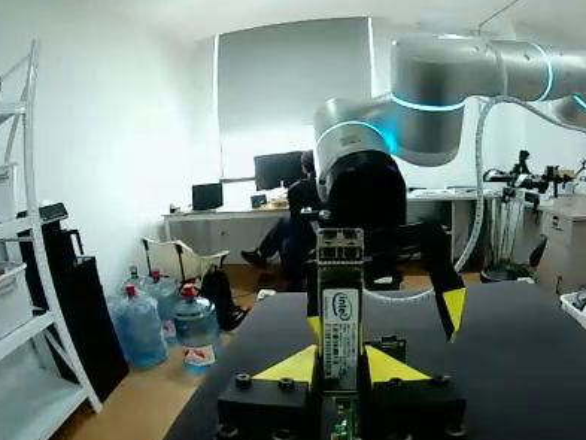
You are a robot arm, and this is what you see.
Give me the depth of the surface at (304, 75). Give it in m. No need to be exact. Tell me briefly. Somewhere near 2.9 meters.
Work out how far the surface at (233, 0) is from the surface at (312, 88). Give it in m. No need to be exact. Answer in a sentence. It comes to 1.2 meters.
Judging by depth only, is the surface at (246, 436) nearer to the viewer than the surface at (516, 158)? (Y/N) Y
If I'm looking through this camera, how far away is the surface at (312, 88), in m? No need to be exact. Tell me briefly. 2.9 meters from the camera.
